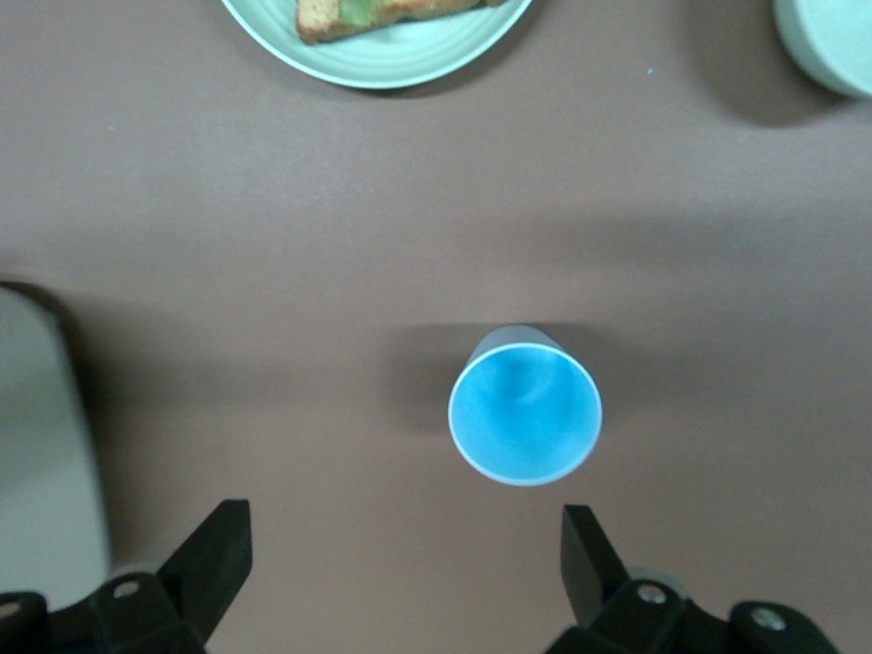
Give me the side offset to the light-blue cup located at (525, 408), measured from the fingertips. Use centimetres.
right 6.4
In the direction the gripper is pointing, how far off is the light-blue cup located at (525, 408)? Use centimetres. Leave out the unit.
17.5
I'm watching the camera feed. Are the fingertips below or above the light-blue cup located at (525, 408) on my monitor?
below
